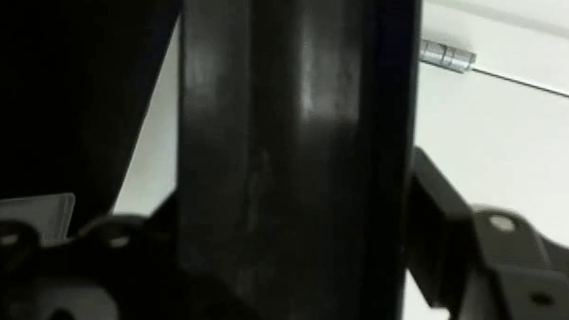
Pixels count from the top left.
The spot at pixel x=328, y=137 or the spot at pixel x=95, y=303, farther from camera?
the spot at pixel x=328, y=137

how far away is the spot at pixel x=184, y=251 from the spot at pixel x=328, y=137
Roughly is fine. Write numbers in words.
six centimetres

distance from camera to the spot at pixel x=184, y=251? Roughly is fine. Write numbers in words.
twelve centimetres

Tell me the distance from the viewpoint to the spot at pixel x=504, y=23. Roughly is fine. Write numbers in words.
sixty-nine centimetres

The spot at pixel x=531, y=13 — depth? Roughly is fine. Write numbers in words.
seventy centimetres

I want to know how far the spot at pixel x=567, y=177 is from the camera. Roughly is fine. Write numbers in words.
sixty-eight centimetres

